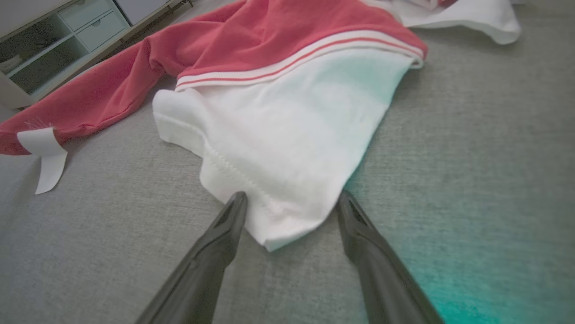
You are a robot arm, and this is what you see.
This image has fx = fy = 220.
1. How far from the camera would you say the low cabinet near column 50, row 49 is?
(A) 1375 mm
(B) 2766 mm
A
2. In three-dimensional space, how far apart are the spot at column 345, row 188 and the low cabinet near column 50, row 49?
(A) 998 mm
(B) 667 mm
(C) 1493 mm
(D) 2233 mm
D
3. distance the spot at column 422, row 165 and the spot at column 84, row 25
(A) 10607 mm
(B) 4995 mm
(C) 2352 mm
C
